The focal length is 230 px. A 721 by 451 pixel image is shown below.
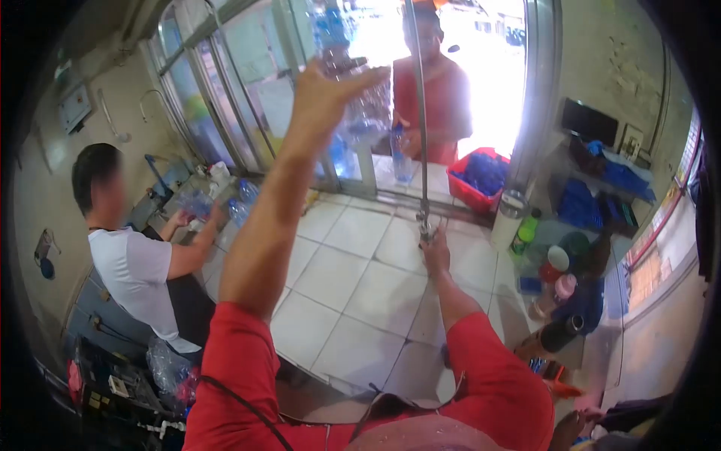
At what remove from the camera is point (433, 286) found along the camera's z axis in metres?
0.623

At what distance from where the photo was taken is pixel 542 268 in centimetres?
55.8

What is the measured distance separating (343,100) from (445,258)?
56.2cm

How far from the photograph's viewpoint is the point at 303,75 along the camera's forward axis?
8.47 inches

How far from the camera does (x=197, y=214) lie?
0.935 meters

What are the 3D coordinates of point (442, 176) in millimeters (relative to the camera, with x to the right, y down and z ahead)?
(342, -195, 925)

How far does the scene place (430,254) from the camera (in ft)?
2.164

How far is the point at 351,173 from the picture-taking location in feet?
3.359

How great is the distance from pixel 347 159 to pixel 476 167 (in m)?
0.548

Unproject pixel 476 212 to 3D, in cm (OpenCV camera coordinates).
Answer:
(41.7, -3.5, 76.8)

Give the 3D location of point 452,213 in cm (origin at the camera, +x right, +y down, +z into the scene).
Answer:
(33.1, -3.3, 80.3)

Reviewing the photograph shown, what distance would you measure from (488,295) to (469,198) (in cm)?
36.4

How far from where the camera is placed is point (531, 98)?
38.1 centimetres

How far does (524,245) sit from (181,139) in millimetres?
2173

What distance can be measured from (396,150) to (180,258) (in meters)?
0.916

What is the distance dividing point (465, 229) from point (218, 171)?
1.382 metres

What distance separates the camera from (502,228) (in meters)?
0.621

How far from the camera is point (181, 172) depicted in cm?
150.6
